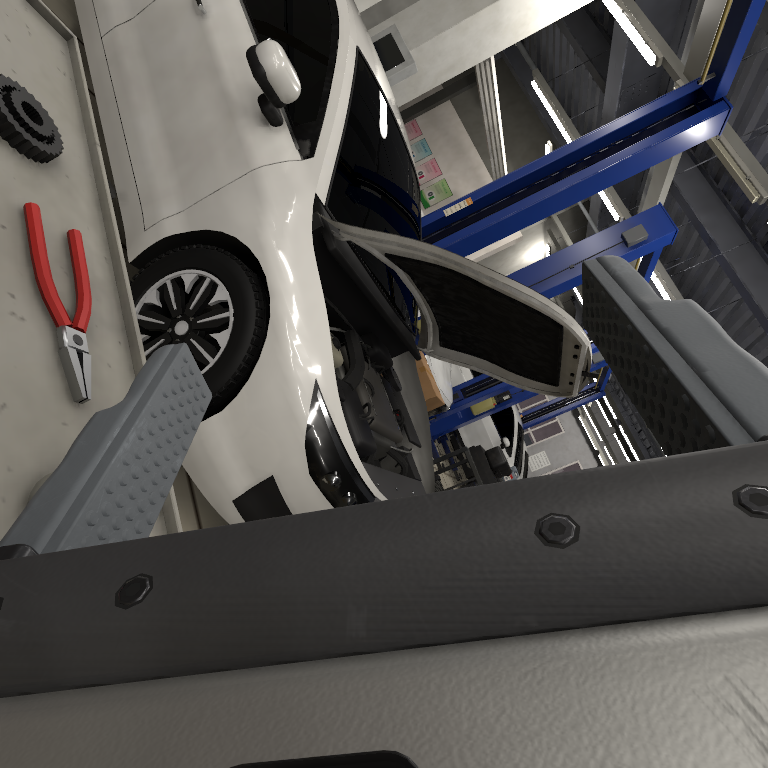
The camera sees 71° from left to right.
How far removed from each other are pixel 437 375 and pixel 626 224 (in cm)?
257.6

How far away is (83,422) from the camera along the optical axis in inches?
16.31

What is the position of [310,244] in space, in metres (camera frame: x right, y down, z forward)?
(-0.263, -0.500, 1.908)

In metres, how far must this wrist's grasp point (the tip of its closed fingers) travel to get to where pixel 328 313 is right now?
2.498

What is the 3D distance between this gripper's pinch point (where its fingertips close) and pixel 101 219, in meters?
0.531

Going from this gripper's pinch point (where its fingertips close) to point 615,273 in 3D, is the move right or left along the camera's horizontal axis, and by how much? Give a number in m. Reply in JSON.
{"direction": "right", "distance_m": 0.056}

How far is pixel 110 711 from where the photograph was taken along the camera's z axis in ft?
0.170

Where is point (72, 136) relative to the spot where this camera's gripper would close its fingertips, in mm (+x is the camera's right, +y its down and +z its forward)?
(-337, -254, 426)

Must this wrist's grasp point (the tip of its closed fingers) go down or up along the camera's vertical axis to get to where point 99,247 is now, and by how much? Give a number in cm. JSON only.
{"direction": "up", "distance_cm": 12.3}

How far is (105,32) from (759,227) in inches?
302.74

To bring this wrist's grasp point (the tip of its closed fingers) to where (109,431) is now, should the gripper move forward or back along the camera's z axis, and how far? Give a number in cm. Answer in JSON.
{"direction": "back", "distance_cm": 3.2}

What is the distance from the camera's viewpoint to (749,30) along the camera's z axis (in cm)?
310.6

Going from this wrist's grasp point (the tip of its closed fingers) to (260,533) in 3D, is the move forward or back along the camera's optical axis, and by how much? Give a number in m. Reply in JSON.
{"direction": "back", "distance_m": 0.084}

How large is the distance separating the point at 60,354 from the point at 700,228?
28.224 feet

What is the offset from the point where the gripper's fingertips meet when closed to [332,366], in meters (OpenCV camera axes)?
(-0.172, -0.044, 1.632)

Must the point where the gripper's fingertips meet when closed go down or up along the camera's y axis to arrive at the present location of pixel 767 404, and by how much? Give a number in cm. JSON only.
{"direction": "down", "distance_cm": 1.8}

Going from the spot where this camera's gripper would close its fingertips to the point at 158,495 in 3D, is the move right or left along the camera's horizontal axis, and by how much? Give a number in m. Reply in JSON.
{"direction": "left", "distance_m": 0.053}

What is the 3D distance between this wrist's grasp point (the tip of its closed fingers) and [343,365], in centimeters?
226.6

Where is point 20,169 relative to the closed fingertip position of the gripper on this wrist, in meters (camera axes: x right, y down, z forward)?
(-0.322, -0.176, 0.320)

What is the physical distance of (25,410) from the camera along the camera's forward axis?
36.8 cm
